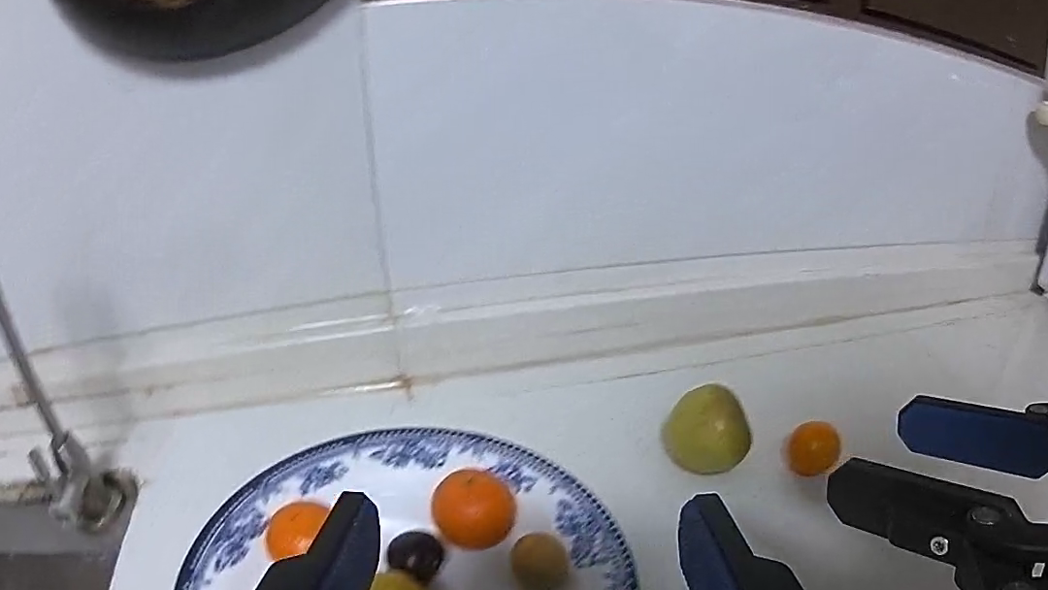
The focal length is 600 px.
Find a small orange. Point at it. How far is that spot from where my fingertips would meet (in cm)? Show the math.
Where the fingertips would meet: pixel (528, 507), depth ~ 13.1 cm
Small orange: pixel (474, 505), depth ~ 27.1 cm
Ahead = object depth - fingertip depth = 27.1 - 13.1 = 14.0 cm
Right of the fingertips ~ -2.5 cm
Down from the fingertips ~ 3.6 cm
Distance = sqrt(ahead**2 + right**2 + down**2) = sqrt(14.0**2 + (-2.5)**2 + 3.6**2) = 14.7 cm
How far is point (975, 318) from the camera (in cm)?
47.4
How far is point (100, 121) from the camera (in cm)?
27.2
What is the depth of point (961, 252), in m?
0.483
